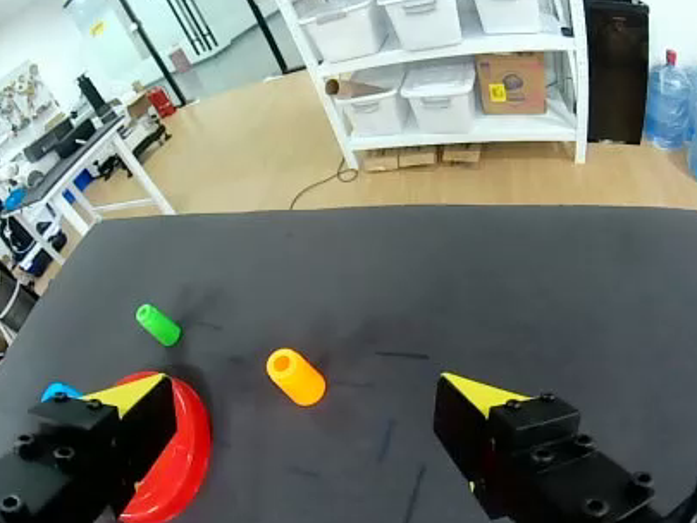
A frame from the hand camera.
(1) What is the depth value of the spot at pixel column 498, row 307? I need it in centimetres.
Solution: 30.0 cm
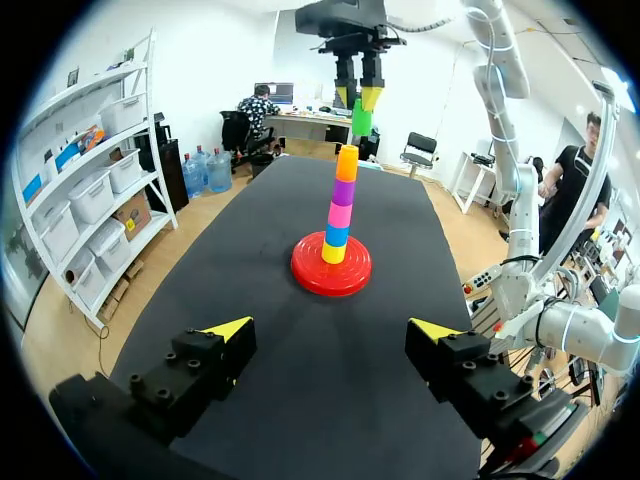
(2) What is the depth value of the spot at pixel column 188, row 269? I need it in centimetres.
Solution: 38.8 cm
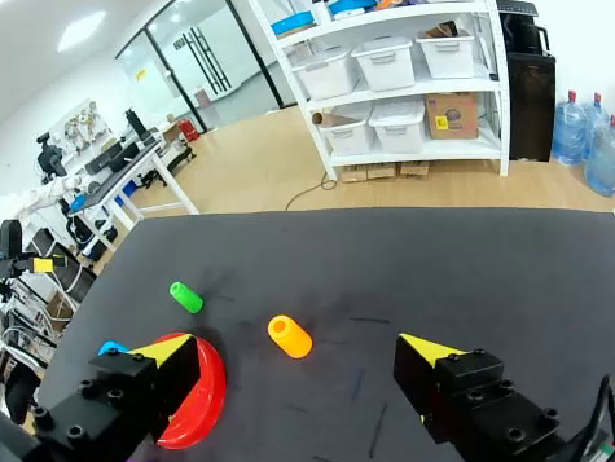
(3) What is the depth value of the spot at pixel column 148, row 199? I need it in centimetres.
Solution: 308.5 cm
